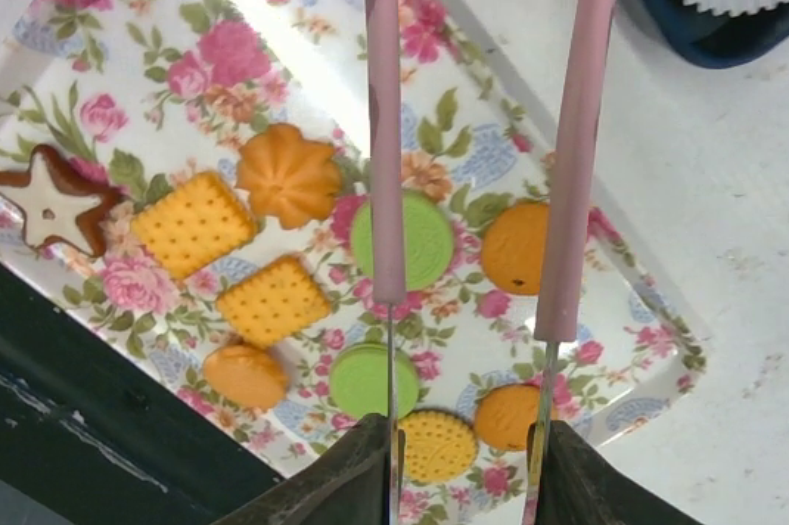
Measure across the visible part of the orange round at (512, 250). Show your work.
Physical size ≈ 3.9 cm
Opposite edges: (507, 291), (519, 204)
Size in the image = √((519 − 507)² + (291 − 204)²) = 88 px
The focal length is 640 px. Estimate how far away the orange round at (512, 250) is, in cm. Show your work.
Distance = focal length × physical size / size in the image = 640 × 3.9 / 88 = 28.4 cm
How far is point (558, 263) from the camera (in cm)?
11.9
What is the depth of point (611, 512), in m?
0.087
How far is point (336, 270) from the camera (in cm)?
29.0
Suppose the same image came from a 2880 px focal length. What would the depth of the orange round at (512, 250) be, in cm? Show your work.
Distance = focal length × physical size / size in the image = 2880 × 3.9 / 88 = 127.6 cm
